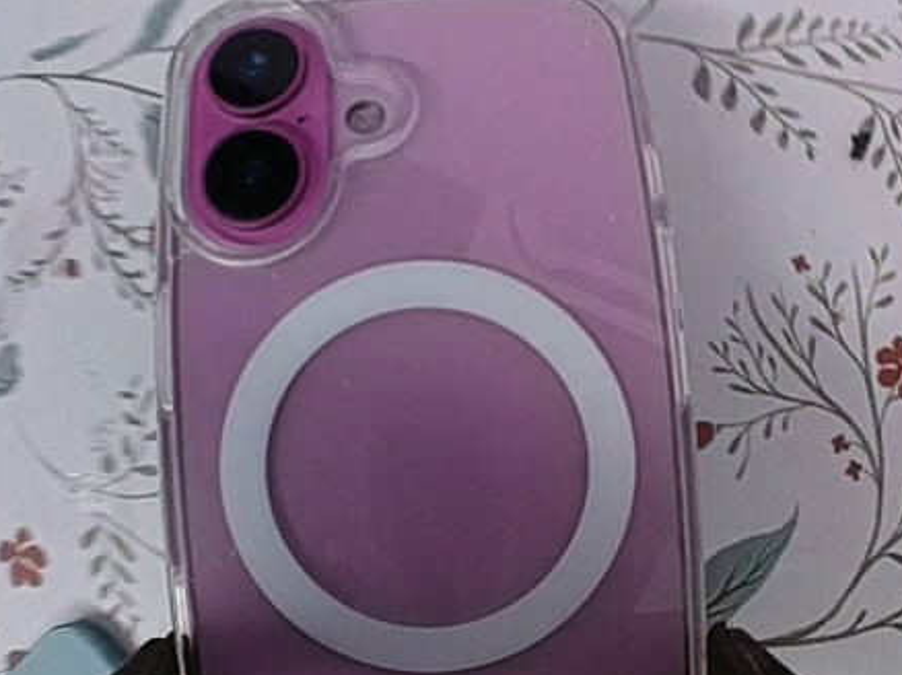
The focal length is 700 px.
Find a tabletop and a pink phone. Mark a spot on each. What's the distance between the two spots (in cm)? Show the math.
Tabletop: at (890, 140), depth ≈ 14.1 cm
Pink phone: at (427, 449), depth ≈ 9.0 cm
Offset in the image plane ≈ 12.5 cm
Depth offset = 14.1 − 9.0 = 5.1 cm
Total distance = √(offset in the image plane² + depth offset²) = √(12.5² + 5.1²) = 13.5 cm
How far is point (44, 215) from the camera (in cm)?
16.9
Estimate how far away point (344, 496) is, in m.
0.090
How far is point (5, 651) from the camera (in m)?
0.148
